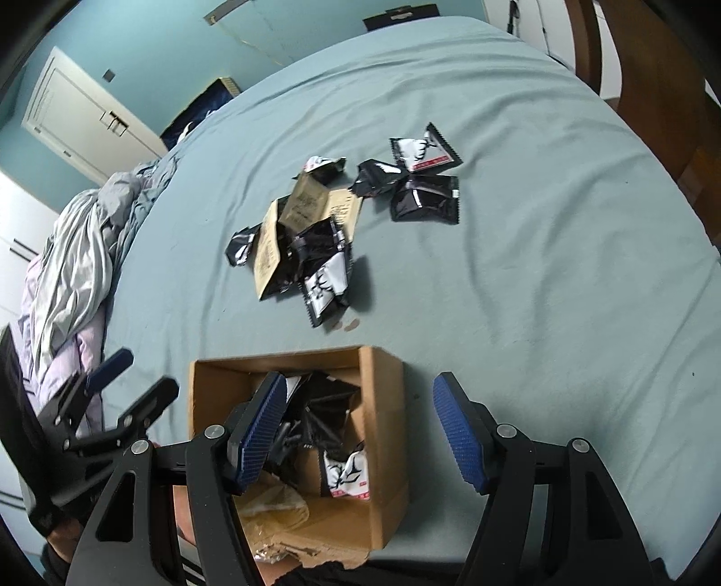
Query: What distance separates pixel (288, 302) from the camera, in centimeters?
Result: 28.6 centimeters
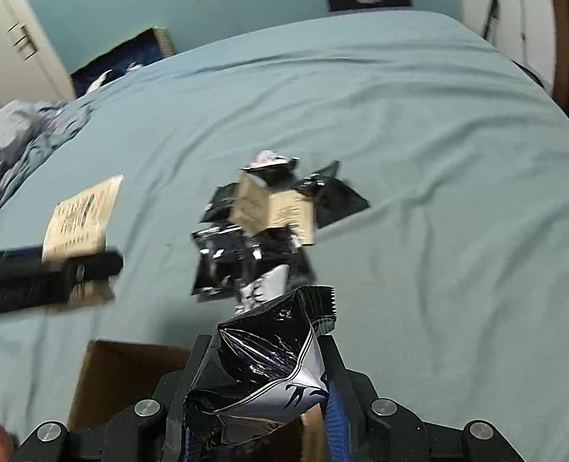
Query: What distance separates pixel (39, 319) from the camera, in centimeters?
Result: 33.2 centimeters
